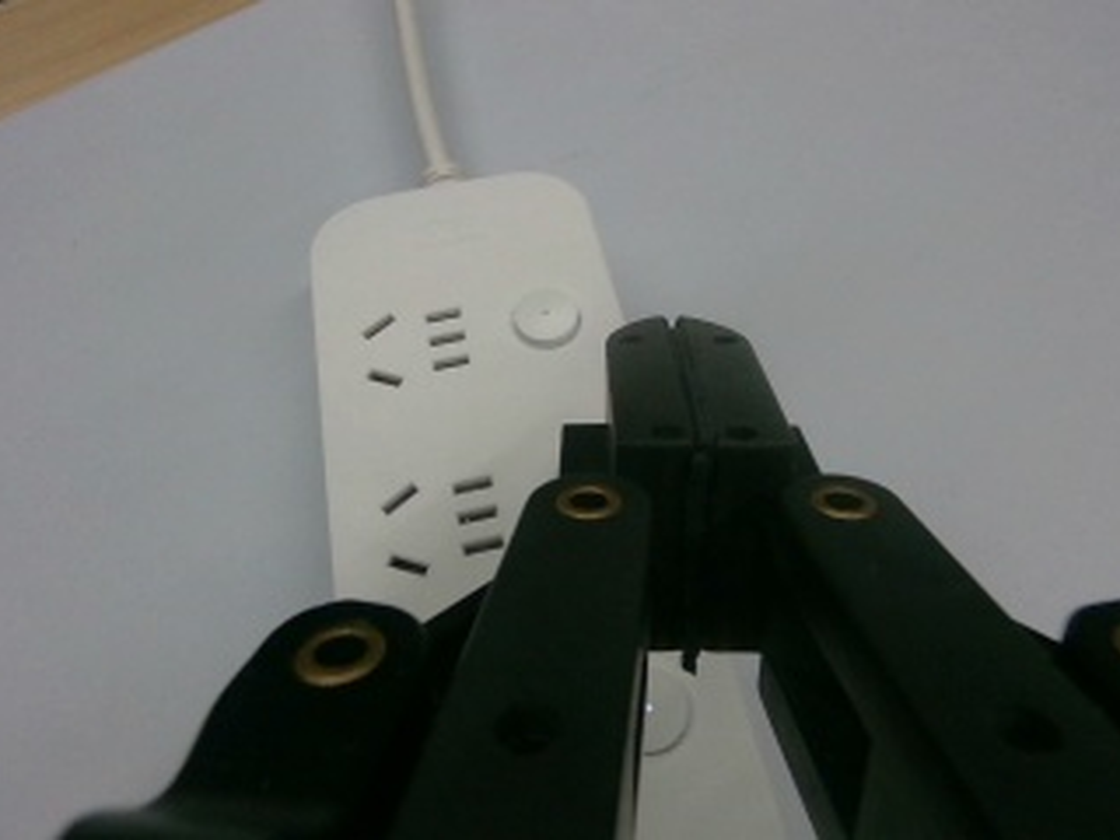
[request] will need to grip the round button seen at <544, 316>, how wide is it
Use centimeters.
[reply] To grasp the round button seen at <544, 316>, the gripper must open about 1.4 centimeters.
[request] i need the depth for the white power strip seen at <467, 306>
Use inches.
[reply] The z-distance from the camera to the white power strip seen at <467, 306> is 6.7 inches.
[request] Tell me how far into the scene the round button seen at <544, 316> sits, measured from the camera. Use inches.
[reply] The camera is separated from the round button seen at <544, 316> by 6.5 inches.
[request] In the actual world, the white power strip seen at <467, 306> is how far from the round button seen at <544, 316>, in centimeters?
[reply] The straight-line distance between the white power strip seen at <467, 306> and the round button seen at <544, 316> is 1.8 centimeters.
